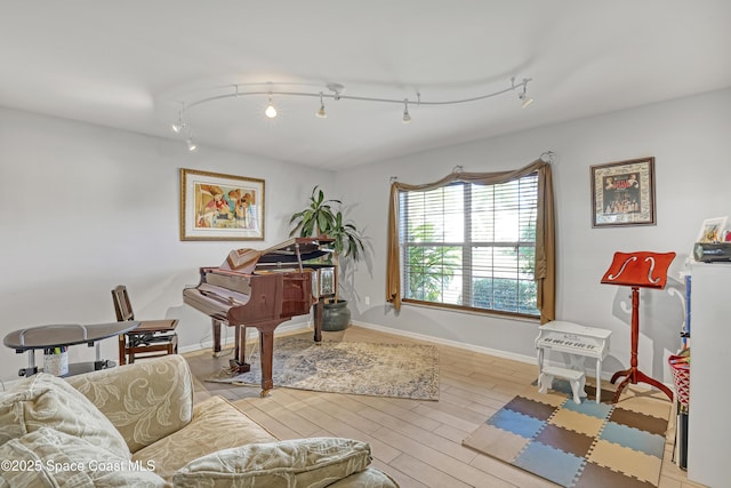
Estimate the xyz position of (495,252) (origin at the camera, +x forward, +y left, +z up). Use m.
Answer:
(4.17, -1.51, -0.09)

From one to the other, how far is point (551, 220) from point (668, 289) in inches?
43.8

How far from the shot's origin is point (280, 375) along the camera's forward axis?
3496 millimetres

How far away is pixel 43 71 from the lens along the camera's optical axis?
253 centimetres

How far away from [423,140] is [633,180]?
2107mm

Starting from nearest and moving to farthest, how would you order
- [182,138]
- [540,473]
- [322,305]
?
[540,473] → [182,138] → [322,305]

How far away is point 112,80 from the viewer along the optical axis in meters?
2.67

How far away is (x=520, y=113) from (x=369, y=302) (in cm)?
327

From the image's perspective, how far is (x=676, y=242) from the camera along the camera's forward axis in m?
3.02

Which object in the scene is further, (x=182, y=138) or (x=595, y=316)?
(x=182, y=138)

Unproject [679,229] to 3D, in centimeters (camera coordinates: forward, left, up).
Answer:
(302, -265, 13)

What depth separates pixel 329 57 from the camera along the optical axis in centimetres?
237

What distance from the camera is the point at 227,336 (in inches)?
182

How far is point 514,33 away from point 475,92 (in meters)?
0.78

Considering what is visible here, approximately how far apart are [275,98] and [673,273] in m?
3.69

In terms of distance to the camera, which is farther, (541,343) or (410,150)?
(410,150)

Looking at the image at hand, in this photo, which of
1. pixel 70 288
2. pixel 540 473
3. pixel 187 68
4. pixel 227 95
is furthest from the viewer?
pixel 70 288

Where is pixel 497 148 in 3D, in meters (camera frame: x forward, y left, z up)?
(4.08, -1.51, 1.10)

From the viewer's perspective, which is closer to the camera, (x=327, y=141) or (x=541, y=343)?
(x=541, y=343)

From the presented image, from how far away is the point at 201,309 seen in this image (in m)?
3.36

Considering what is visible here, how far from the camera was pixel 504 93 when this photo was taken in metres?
2.90

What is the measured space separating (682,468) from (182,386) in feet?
9.07

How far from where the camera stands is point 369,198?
5.39m
